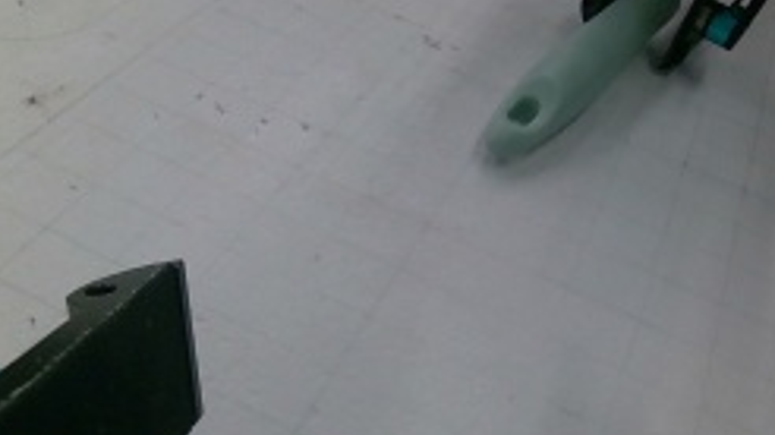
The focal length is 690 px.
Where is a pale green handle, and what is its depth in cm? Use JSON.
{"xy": [568, 80], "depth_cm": 24.8}
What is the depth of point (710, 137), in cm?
27.6
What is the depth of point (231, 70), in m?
0.252
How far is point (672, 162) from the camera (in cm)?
26.2
